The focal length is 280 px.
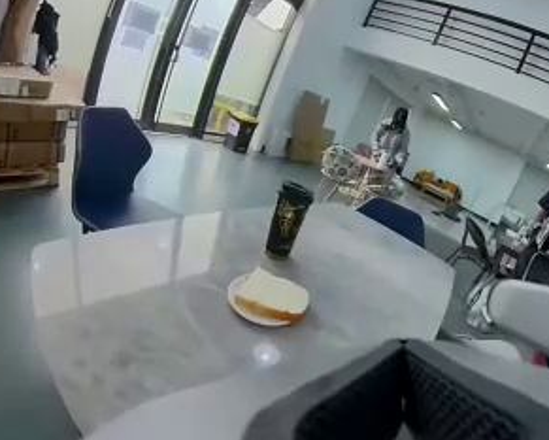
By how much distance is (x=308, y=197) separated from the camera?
2.224ft

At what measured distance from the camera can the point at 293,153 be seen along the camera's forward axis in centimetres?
487.0

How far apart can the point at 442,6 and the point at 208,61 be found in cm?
371.9

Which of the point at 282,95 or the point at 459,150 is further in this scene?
the point at 459,150

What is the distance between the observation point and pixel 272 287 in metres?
0.606

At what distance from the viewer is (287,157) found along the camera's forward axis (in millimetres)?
4961

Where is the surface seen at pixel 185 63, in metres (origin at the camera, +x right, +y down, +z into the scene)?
(-1.271, -1.970, 3.646)

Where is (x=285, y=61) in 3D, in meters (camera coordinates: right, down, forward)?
(0.036, -2.409, 4.147)

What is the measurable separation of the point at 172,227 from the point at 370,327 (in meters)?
0.520

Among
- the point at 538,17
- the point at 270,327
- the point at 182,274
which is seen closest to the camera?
the point at 270,327

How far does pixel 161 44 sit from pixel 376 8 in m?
3.613

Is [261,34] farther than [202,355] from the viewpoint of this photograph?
Yes

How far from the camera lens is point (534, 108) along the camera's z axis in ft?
8.504

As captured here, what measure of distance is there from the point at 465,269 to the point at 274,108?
368.9cm

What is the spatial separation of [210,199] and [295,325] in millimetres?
2395

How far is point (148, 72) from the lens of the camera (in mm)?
3436

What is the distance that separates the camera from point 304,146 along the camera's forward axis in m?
4.909

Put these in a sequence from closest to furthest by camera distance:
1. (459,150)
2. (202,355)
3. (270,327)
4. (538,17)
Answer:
(202,355) → (270,327) → (538,17) → (459,150)

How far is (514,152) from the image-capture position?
4208 mm

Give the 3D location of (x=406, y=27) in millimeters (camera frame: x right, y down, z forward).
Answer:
(1940, -3273, 3802)

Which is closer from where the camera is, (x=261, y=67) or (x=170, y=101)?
(x=170, y=101)

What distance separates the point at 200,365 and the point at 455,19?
16.939ft

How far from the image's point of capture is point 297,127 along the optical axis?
15.255ft
